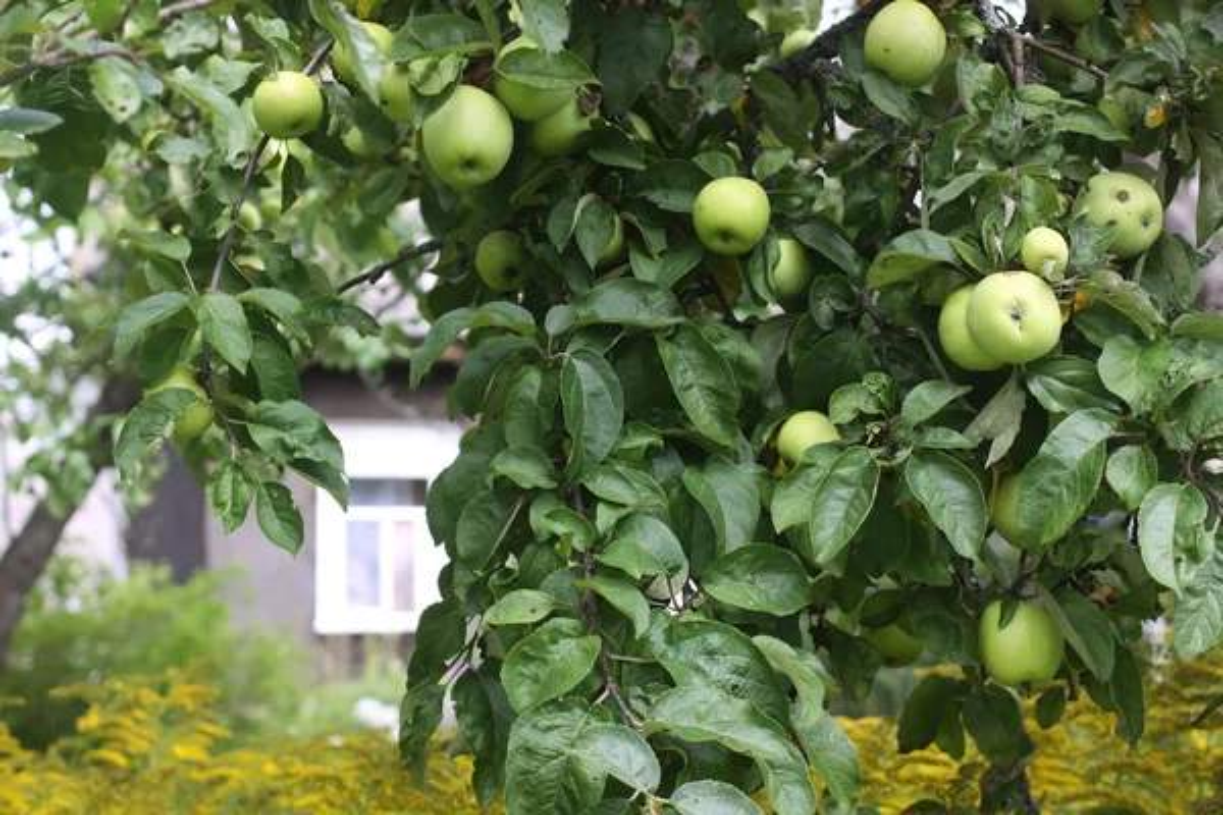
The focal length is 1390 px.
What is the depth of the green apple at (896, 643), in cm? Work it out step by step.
Endpoints: (867, 641), (920, 642)
Actual size ≈ 6.7 cm
Size in the image = √((920 - 867)² + (642 - 641)²) = 53 px
Depth = focal length × actual size / size in the image = 1390 × 6.7 / 53 = 175.7 cm
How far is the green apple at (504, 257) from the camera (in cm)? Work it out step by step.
Endpoints: (503, 229), (503, 293)
Actual size ≈ 7.3 cm
Size in the image = 293 - 229 = 64 px
Depth = focal length × actual size / size in the image = 1390 × 7.3 / 64 = 158.5 cm
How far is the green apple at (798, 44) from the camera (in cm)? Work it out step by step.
Endpoints: (779, 50), (816, 32)
Actual size ≈ 6.3 cm
Size in the image = √((816 - 779)² + (50 - 32)²) = 41 px
Depth = focal length × actual size / size in the image = 1390 × 6.3 / 41 = 213.6 cm
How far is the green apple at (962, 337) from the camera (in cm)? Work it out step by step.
Endpoints: (958, 289), (989, 371)
Actual size ≈ 8.1 cm
Size in the image = √((989 - 958)² + (371 - 289)²) = 88 px
Depth = focal length × actual size / size in the image = 1390 × 8.1 / 88 = 127.9 cm
